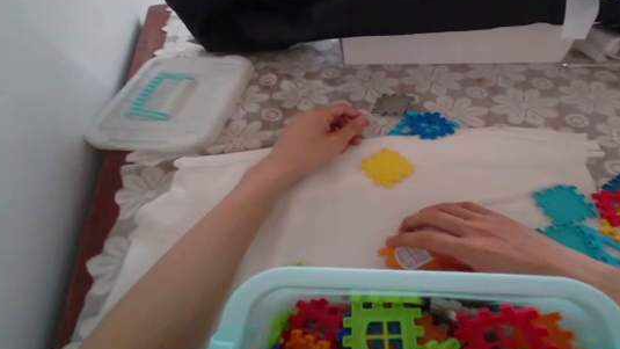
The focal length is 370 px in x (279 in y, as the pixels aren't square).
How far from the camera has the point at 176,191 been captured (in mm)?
448

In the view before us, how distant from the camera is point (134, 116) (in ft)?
1.800

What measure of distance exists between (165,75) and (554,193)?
0.581m

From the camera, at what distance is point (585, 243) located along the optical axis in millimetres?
349

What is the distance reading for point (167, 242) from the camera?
0.420 metres

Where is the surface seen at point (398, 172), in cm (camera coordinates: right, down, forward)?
(10.4, -0.4, 42.4)

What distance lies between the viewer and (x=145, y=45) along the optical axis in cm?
67.5

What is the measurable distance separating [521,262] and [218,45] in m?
0.566

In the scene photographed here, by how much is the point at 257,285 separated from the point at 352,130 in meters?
0.246

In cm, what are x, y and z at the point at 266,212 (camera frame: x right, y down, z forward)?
(-4.1, 4.8, 39.2)

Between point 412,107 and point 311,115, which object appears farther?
point 412,107

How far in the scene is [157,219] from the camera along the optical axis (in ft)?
1.424

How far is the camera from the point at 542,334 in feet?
0.724

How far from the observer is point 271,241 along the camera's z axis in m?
0.402

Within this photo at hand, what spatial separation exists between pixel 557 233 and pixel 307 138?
29.1 centimetres

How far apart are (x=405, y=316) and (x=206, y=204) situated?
26.8cm

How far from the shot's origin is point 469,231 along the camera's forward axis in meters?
0.315

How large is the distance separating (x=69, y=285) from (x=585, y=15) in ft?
2.308

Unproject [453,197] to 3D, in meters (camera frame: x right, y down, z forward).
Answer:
(0.162, 0.034, 0.404)
